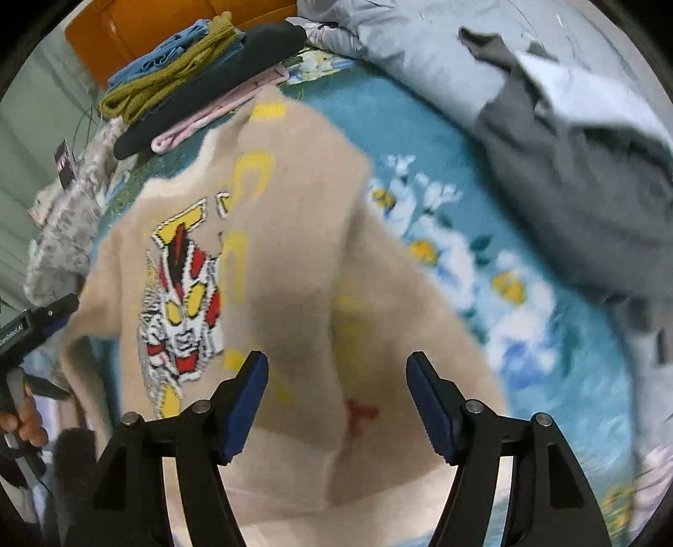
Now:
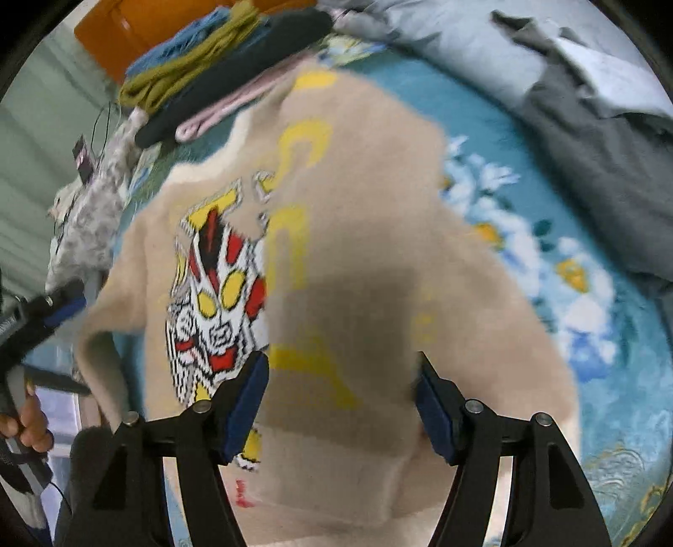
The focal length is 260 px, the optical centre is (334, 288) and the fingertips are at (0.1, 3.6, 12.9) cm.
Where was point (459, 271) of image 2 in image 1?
[390, 287]
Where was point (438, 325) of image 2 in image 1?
[366, 335]
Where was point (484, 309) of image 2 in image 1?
[411, 321]
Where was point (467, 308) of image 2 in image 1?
[396, 320]
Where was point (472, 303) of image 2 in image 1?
[400, 315]
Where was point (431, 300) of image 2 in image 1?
[359, 314]
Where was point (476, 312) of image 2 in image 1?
[404, 325]
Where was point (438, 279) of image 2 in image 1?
[369, 295]
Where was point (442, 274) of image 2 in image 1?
[374, 290]
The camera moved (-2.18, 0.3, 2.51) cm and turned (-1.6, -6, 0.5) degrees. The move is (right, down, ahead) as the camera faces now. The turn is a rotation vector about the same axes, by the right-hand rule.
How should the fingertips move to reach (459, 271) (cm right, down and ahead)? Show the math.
In image 1: (390, 287)
Lens distortion: too large to triangulate
Depth ≈ 14.2 cm
Right of the camera ≈ 7.4 cm
Down from the camera ≈ -1.0 cm
From the fingertips = (right, down, depth) - fingertips = (7.4, -1.0, 14.2) - (0.1, 3.6, 12.9) = (7.3, -4.6, 1.3) cm
Between the fingers? no
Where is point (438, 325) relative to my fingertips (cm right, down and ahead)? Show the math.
In image 1: (366, 335)
Lens distortion: too large to triangulate
Depth ≈ 13.5 cm
Right of the camera ≈ 5.7 cm
Down from the camera ≈ 2.0 cm
From the fingertips = (right, down, depth) - fingertips = (5.7, 2.0, 13.5) - (0.1, 3.6, 12.9) = (5.6, -1.6, 0.6) cm
Between the fingers? no
